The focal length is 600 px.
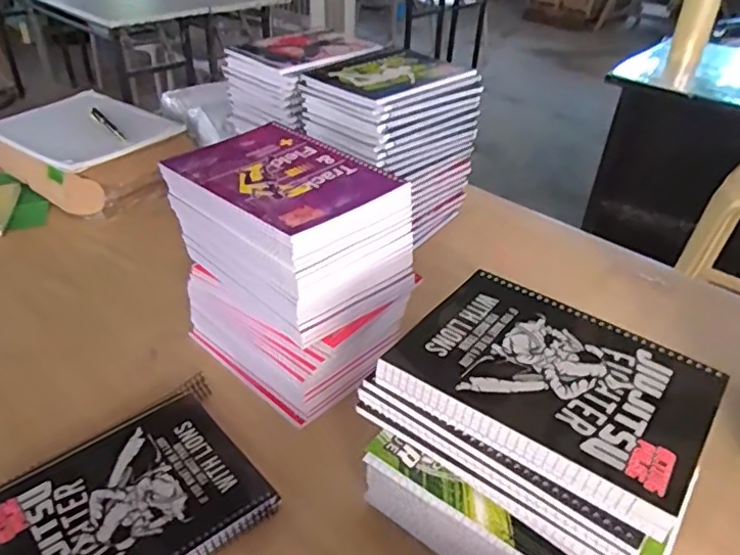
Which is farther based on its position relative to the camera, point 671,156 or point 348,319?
point 671,156

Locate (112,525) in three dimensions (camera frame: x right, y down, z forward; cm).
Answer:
(-20.4, 19.7, 46.6)

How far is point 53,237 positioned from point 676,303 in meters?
0.925

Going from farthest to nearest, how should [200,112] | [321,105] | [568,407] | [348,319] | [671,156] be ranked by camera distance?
[671,156] → [200,112] → [321,105] → [348,319] → [568,407]

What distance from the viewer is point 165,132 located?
101.0 cm

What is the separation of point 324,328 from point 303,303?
0.138ft

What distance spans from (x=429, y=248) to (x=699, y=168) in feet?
6.111

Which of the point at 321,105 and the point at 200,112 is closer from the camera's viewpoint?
the point at 321,105

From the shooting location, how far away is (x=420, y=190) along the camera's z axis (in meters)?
0.872

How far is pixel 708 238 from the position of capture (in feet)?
6.482

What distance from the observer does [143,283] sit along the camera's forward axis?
36.48 inches

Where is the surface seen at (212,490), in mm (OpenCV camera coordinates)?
(-133, 179, 498)

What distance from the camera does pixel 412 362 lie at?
1.353ft

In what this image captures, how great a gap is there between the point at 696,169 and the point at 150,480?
238.7 centimetres

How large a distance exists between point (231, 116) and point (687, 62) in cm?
220.7

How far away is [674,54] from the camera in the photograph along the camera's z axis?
2.487 metres

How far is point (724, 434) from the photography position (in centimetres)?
62.6

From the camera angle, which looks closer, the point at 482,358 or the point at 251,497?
the point at 482,358

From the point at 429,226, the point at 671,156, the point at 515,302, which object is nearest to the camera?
the point at 515,302

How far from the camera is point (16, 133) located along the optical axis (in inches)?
41.34

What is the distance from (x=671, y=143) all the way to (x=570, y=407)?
2.280m

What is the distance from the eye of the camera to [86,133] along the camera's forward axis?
108.8 centimetres

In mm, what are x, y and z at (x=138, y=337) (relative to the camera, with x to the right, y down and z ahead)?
(-368, 96, 937)
